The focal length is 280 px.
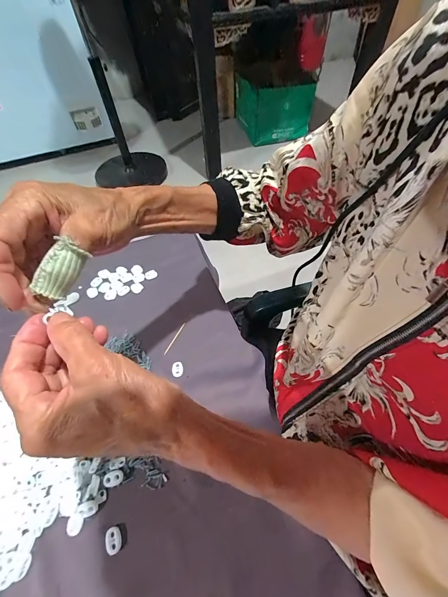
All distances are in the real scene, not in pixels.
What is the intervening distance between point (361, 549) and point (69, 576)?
0.935ft

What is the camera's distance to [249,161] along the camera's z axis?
1.78 m

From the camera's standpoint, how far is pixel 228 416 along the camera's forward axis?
369 mm

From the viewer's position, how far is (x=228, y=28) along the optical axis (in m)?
1.06

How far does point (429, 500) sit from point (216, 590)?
23.6 cm

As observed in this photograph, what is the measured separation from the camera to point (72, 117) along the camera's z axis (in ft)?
5.30

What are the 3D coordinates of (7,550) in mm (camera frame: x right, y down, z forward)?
(-224, 260, 284)

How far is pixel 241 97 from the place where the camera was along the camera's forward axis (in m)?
1.81

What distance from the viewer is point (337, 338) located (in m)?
0.28

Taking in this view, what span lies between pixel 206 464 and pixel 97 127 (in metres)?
2.10

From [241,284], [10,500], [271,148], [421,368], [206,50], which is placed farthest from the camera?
[271,148]

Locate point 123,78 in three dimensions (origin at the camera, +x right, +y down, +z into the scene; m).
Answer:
(-0.785, -1.722, 2.152)

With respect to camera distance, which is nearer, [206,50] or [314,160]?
[314,160]

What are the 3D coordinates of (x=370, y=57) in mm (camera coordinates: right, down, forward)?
(728, -1197, 1367)

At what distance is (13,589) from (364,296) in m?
0.44

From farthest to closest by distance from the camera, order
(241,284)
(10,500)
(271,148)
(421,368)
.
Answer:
(271,148), (241,284), (10,500), (421,368)

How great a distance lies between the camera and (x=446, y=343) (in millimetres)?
173

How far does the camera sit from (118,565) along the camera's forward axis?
281mm

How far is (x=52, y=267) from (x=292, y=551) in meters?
0.36

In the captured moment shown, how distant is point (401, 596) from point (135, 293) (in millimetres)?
466

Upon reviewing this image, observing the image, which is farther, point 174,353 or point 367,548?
point 174,353

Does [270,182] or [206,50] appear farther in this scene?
[206,50]

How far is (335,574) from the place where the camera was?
273 mm
